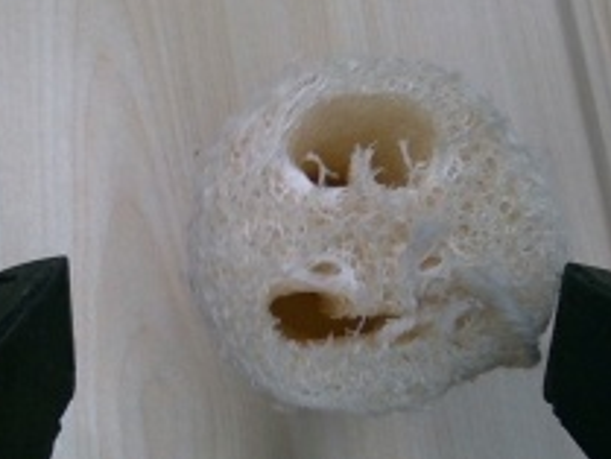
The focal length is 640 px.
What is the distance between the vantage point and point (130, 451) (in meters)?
0.17

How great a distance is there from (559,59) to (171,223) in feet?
0.41

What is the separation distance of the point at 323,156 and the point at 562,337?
0.05 meters

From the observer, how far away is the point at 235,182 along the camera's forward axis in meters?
0.11

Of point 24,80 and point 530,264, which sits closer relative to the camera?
point 530,264

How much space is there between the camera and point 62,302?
9.1cm

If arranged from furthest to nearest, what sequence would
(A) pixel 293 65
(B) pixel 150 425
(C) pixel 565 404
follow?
(A) pixel 293 65
(B) pixel 150 425
(C) pixel 565 404

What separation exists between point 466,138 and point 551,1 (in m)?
0.12

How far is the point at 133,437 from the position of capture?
169 mm

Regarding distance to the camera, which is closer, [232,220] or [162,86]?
[232,220]

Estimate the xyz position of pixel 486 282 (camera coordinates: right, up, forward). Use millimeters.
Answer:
(28, -8, 103)

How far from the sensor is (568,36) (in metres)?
0.20

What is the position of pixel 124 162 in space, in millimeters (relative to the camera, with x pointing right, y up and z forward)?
(-53, 20, 182)

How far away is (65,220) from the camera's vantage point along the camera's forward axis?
177 millimetres

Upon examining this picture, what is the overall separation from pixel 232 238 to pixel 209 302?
1.2 cm

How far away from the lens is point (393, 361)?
0.10 m

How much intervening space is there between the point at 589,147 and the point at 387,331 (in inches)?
4.87

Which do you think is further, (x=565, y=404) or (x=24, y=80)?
(x=24, y=80)

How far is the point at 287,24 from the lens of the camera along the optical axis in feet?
0.63

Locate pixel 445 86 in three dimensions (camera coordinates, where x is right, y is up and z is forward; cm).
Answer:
(2.4, 2.4, 11.2)

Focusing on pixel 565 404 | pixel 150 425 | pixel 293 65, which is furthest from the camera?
pixel 293 65

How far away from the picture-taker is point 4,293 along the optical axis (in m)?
0.08

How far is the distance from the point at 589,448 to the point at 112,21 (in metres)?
0.17
